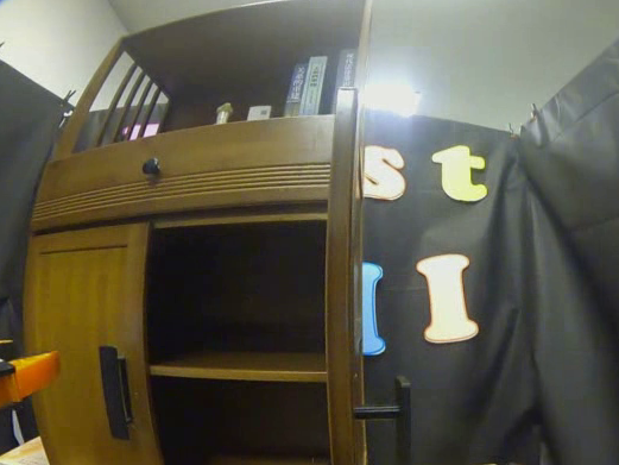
Taking 99mm as the threshold, is the spot at (342, 183) beyond it from the camera?
1) No 2) Yes
2
Guess how far the spot at (475, 278) is from the lens.
1) 1116mm 2) 593mm
1
Figure out whether the spot at (452, 452) or the spot at (121, 262) is nearer the camera.
1) the spot at (452, 452) 2) the spot at (121, 262)
2
Need depth of the spot at (477, 318) from the camera.
1) 1071mm 2) 560mm 3) 2047mm 4) 293mm
1
How far back from the lens is the spot at (575, 98)?
1) 1878mm 2) 919mm
2
depth from camera for the spot at (261, 315)
1) 362mm 2) 172mm 3) 82mm 4) 764mm
4
How far is it from the spot at (477, 318) over to the spot at (475, 278)?
1) 144mm 2) 316mm 3) 691mm
1
